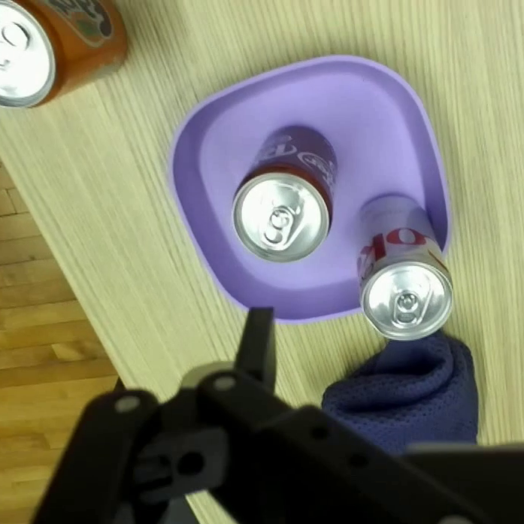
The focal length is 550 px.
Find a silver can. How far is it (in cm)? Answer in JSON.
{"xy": [403, 271], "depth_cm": 31.6}
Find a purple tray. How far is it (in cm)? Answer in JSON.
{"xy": [340, 95], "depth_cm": 37.2}
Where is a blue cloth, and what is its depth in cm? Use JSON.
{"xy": [407, 399], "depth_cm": 44.0}
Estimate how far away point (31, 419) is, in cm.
155.3
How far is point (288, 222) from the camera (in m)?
0.30
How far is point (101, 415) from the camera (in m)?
0.10
